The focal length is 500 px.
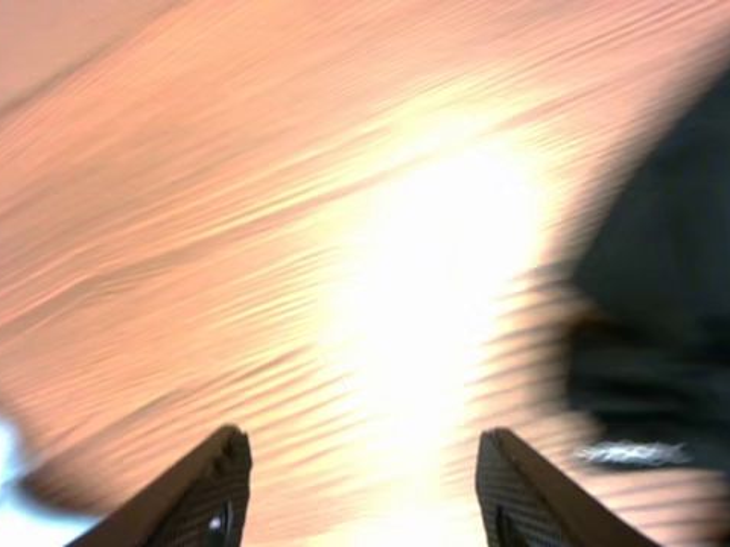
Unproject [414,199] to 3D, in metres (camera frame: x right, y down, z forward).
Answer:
(0.030, -0.044, 0.296)

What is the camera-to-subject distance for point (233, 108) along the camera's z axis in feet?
1.08

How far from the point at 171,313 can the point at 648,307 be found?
30.2 centimetres

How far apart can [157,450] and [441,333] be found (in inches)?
9.00

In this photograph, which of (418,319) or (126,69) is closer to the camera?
(418,319)

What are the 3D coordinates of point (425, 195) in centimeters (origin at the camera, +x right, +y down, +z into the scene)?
(3.6, -4.7, 29.4)

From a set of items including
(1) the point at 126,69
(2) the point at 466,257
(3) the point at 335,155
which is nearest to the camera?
(2) the point at 466,257

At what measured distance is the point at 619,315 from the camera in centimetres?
26.4

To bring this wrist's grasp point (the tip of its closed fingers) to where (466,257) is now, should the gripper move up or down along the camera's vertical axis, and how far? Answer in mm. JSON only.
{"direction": "up", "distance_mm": 44}

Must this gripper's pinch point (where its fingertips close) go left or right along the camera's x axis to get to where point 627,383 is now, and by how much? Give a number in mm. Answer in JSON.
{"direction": "right", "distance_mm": 136}

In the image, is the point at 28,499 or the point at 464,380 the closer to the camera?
the point at 464,380

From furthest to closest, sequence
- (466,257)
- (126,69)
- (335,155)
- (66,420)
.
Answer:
(66,420)
(126,69)
(335,155)
(466,257)

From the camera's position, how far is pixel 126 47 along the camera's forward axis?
354 mm

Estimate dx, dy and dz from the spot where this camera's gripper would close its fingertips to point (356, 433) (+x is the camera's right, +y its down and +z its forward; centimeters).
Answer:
(-0.5, 6.7, 21.8)

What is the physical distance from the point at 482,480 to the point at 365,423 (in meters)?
0.23

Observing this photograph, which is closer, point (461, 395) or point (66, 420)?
point (461, 395)

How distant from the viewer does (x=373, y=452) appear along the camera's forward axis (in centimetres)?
31.0

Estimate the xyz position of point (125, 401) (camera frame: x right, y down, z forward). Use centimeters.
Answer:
(-17.9, 9.6, 36.6)

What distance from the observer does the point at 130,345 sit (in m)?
0.36

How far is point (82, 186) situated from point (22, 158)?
0.220ft

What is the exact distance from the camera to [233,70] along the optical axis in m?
0.33

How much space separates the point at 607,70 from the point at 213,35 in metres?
0.25

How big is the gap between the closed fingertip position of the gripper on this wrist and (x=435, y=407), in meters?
0.21

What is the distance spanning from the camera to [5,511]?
409 millimetres

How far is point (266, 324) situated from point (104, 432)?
0.547 feet

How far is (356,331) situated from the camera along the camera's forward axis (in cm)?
31.0

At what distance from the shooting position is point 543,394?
27.8 centimetres
